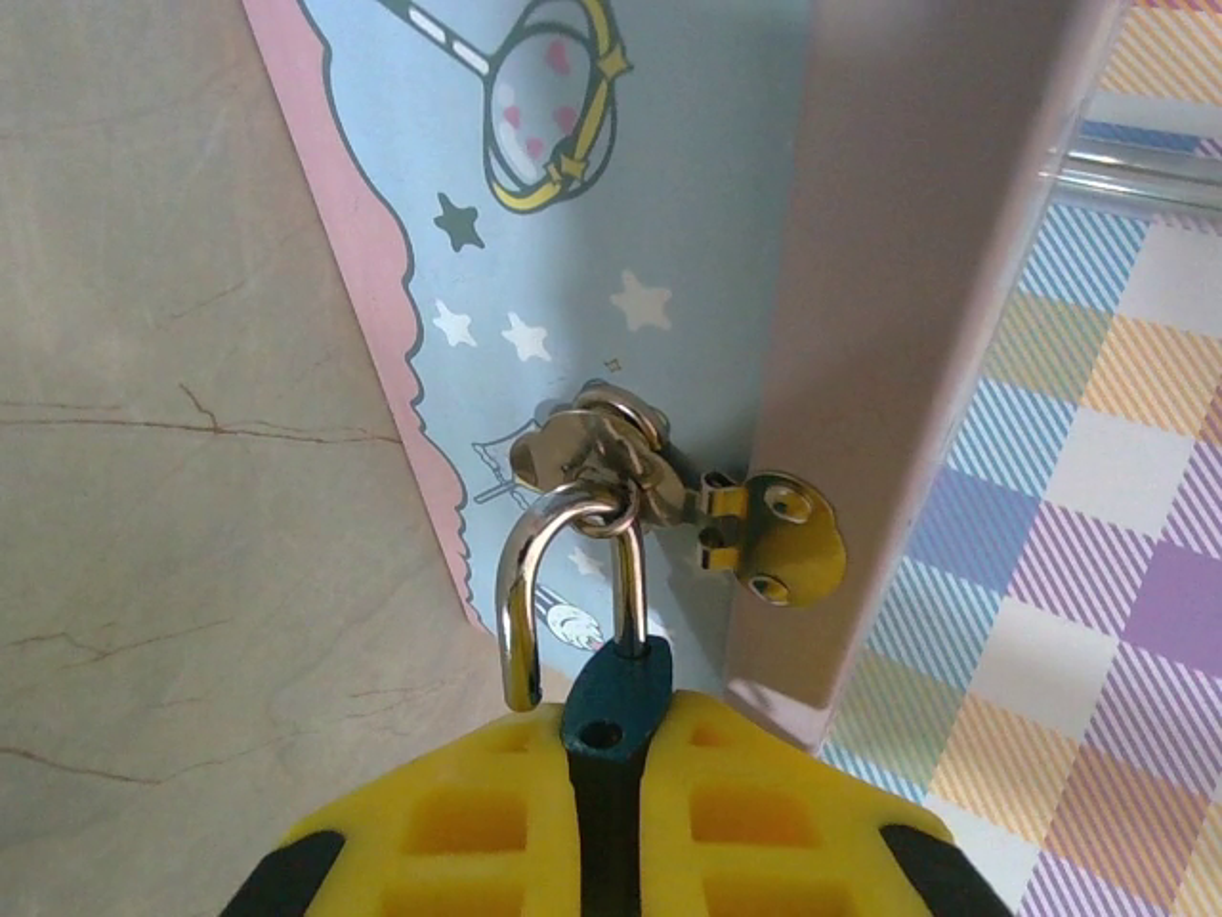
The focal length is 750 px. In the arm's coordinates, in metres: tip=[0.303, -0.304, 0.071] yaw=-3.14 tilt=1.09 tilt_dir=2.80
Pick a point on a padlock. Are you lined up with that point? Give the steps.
Padlock: pixel (621, 684)
Going straight down, the gripper lands at: (297, 583)
Error right in the picture ≈ 0.005 m
Error up in the picture ≈ 0.006 m (measured parallel to the ground, though from here the point appears below the landing spot)
Picture right, in the arm's axes = (cos(yaw), sin(yaw)) = (cos(-3.14), sin(-3.14)) = (-1.000, -0.002)
Picture up, in the arm's axes = (-sin(yaw), cos(yaw)) = (0.002, -1.000)
Move = error right × picture right + error up × picture up = 0.005 × (-1.000, -0.002) + 0.006 × (0.002, -1.000) = (-0.005, -0.006) m
Goal = tip + move = (0.303, -0.304) + (-0.005, -0.006) = (0.298, -0.310) m
Length of the move = √((-0.005)² + (-0.006)²) = 0.008 m
Lined up (within 0.02 m)? 0.008 < 0.02, so yes
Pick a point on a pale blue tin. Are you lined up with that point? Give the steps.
Pale blue tin: pixel (631, 172)
Going straight down, the gripper lands at: (297, 583)
Error right in the picture ≈ 0.022 m
Error up in the picture ≈ 0.061 m
Picture right, in the arm's axes = (cos(yaw), sin(yaw)) = (cos(-3.14), sin(-3.14)) = (-1.000, -0.002)
Picture up, in the arm's axes = (-sin(yaw), cos(yaw)) = (0.002, -1.000)
Move = error right × picture right + error up × picture up = 0.022 × (-1.000, -0.002) + 0.061 × (0.002, -1.000) = (-0.022, -0.061) m
Goal = tip + move = (0.303, -0.304) + (-0.022, -0.061) = (0.281, -0.365) m
Length of the move = √((-0.022)² + (-0.061)²) = 0.065 m
Lined up (within 0.02 m)? 0.065 ≥ 0.02, so no
